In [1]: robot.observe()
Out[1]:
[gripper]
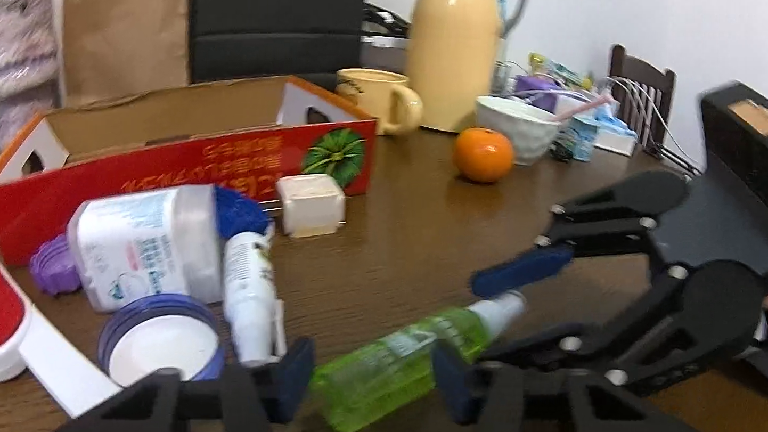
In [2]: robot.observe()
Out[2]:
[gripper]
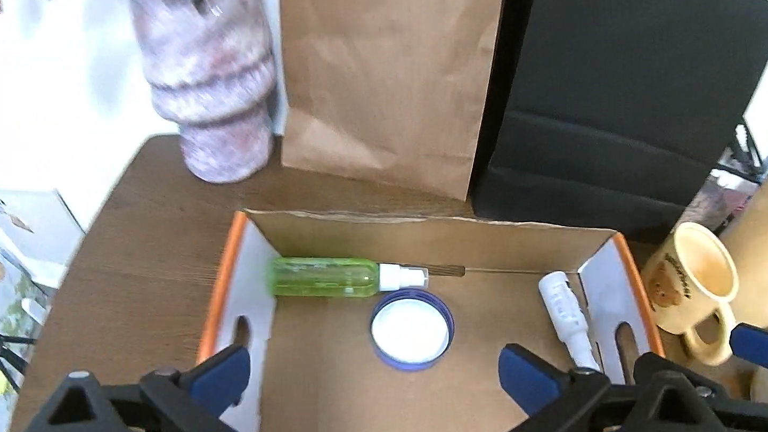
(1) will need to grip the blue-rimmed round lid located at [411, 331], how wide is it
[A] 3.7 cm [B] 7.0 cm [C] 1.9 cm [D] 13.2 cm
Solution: [B]
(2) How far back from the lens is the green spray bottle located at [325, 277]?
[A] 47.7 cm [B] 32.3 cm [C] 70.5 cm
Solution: [B]
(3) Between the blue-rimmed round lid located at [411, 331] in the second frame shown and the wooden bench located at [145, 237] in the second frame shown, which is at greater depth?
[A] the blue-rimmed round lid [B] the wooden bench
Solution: [B]
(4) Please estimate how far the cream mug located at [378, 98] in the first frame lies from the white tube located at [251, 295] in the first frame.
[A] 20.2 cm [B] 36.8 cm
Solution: [B]
